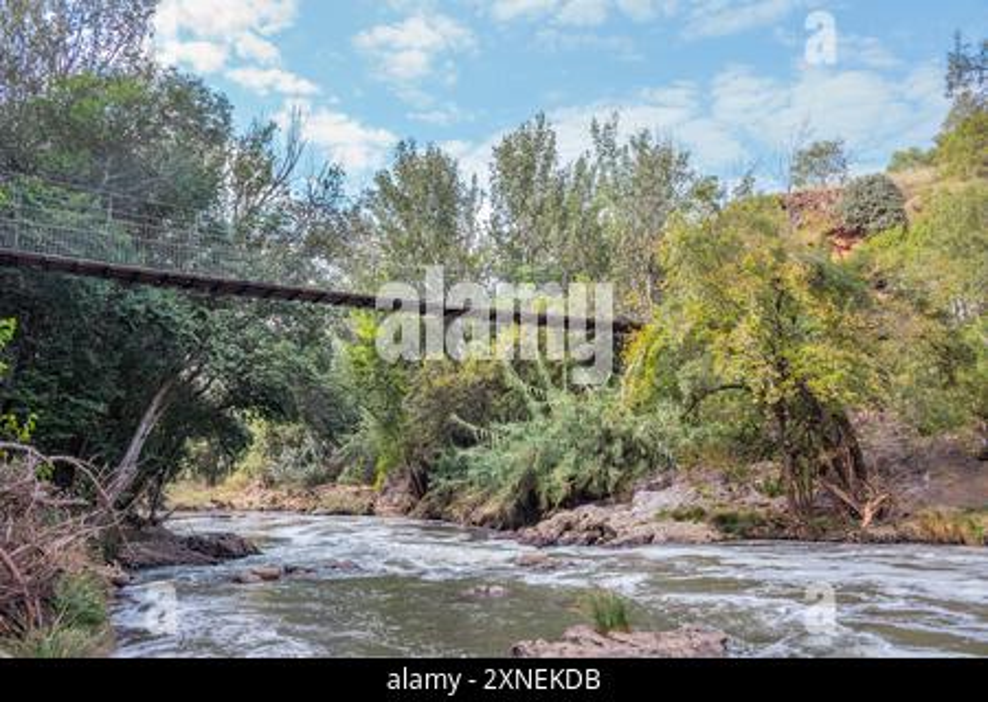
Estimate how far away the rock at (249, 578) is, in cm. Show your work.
Edges: (231, 580), (260, 577)
Physical span ~ 37.8 cm
Span in the image = sqrt((260 - 231)**2 + (580 - 577)**2) = 29 px
Focal length ~ 860 px
Depth = focal length * physical span / span in the image = 860 * 37.8 / 29 = 1121.0 cm
